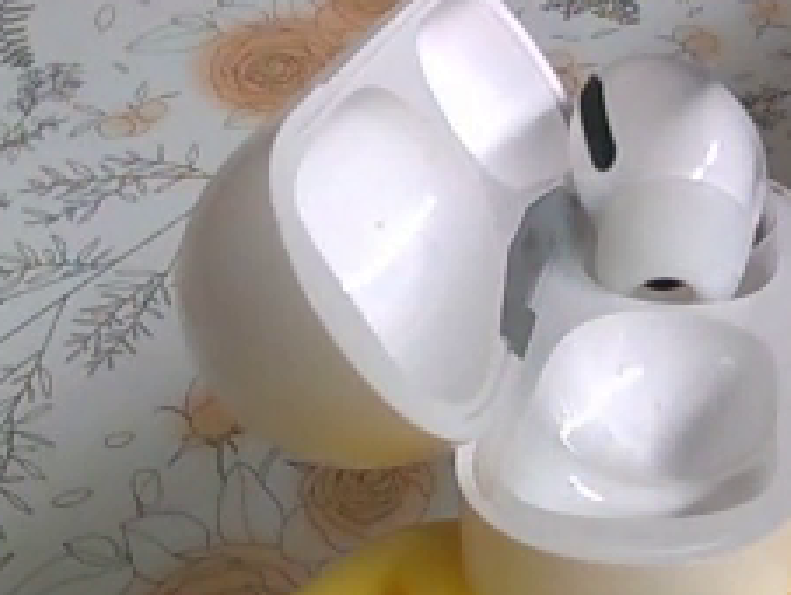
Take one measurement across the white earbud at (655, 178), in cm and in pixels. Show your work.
Actual span: about 1.5 cm
Edge pixels: (575, 178), (764, 178)
Span in pixels = 764 - 575 = 189 px
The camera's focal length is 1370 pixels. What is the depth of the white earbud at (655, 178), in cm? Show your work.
Depth = focal length * actual span / span in pixels = 1370 * 1.5 / 189 = 10.9 cm
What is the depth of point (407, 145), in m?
0.086
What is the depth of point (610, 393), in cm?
8.7
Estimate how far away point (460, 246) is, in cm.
8.6
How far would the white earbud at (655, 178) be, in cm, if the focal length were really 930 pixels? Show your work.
Depth = focal length * actual span / span in pixels = 930 * 1.5 / 189 = 7.4 cm
